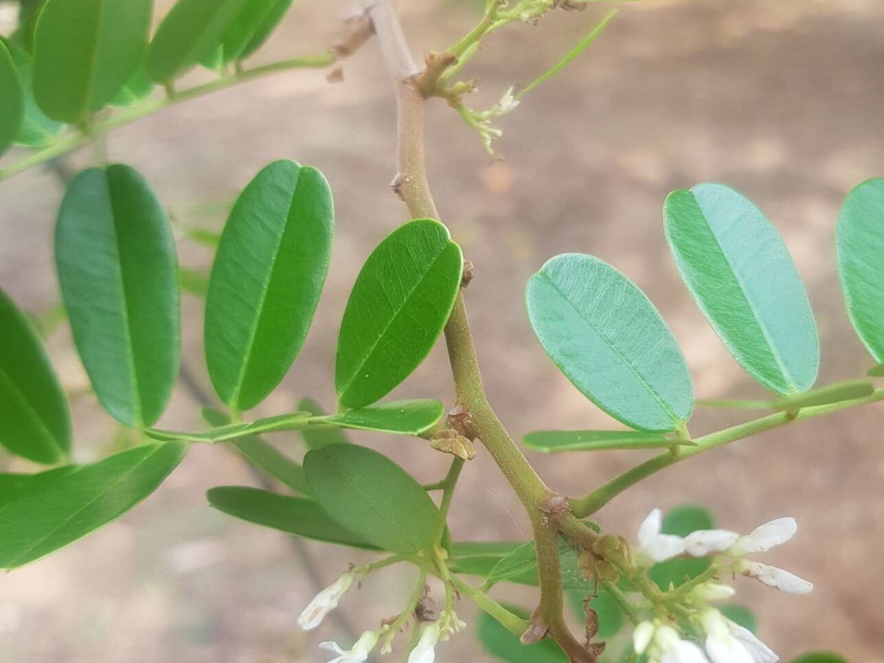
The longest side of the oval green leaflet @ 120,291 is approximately 3.9 cm.
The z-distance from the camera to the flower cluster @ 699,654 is 13.3 cm.
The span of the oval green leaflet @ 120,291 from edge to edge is 1.7 cm.
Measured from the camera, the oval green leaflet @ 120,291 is 18.4 cm away.
